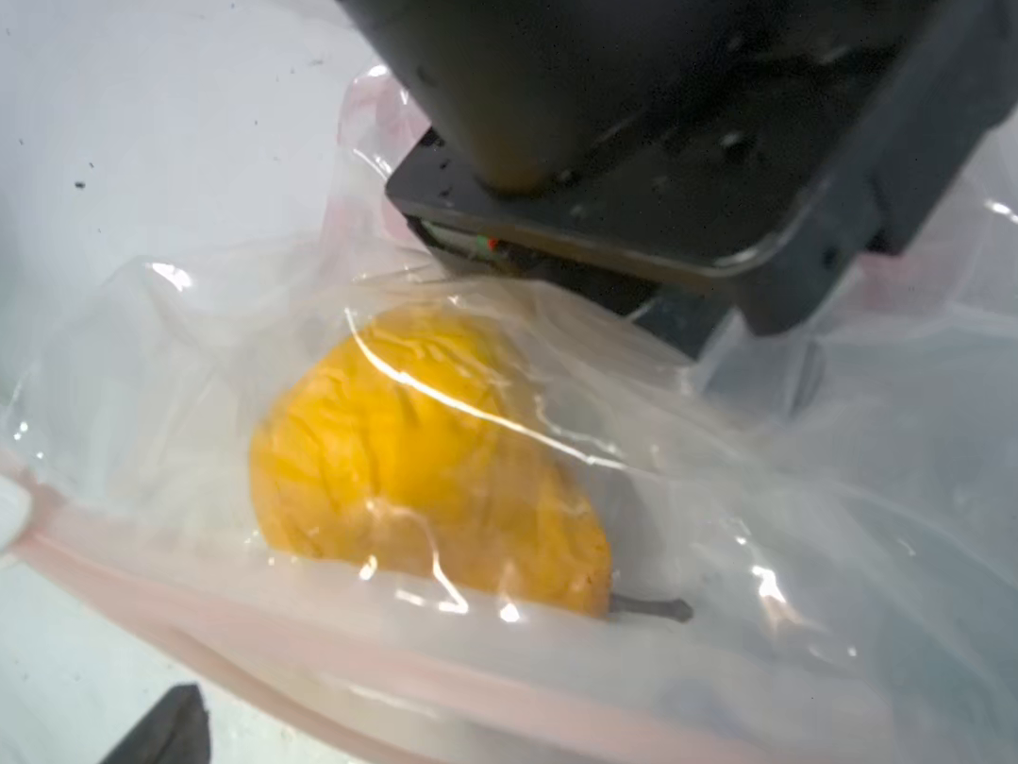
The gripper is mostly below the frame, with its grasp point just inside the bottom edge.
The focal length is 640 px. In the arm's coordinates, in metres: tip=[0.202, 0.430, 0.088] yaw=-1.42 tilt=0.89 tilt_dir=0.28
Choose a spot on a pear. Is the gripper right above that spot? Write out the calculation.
Pear: at (414, 449)
Spot straight below the gripper: (475, 699)
Gap right in the picture ≈ -0.005 m
Gap up in the picture ≈ 0.042 m
Picture right, in the arm's axes = (cos(yaw), sin(yaw)) = (cos(-1.42), sin(-1.42)) = (0.150, -0.989)
Picture up, in the arm's axes = (-sin(yaw), cos(yaw)) = (0.989, 0.150)
Move = gap right · picture right + gap up · picture up = -0.005 · (0.150, -0.989) + 0.042 · (0.989, 0.150) = (0.041, 0.011) m
New position = tip + move = (0.202, 0.430) + (0.041, 0.011) = (0.243, 0.441) m
Distance to move = √(0.041² + 0.011²) = 0.042 m
Lined up (within 0.02 m)? 0.042 ≥ 0.02, so no
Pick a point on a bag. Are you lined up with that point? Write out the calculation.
Bag: at (906, 486)
Spot straight below the gripper: (475, 699)
Gap right in the picture ≈ 0.111 m
Gap up in the picture ≈ 0.047 m
Picture right, in the arm's axes = (cos(yaw), sin(yaw)) = (cos(-1.42), sin(-1.42)) = (0.150, -0.989)
Picture up, in the arm's axes = (-sin(yaw), cos(yaw)) = (0.989, 0.150)
Move = gap right · picture right + gap up · picture up = 0.111 · (0.150, -0.989) + 0.047 · (0.989, 0.150) = (0.063, -0.103) m
New position = tip + move = (0.202, 0.430) + (0.063, -0.103) = (0.265, 0.327) m
Distance to move = √(0.063² + (-0.103)²) = 0.121 m
Lined up (within 0.02 m)? 0.121 ≥ 0.02, so no
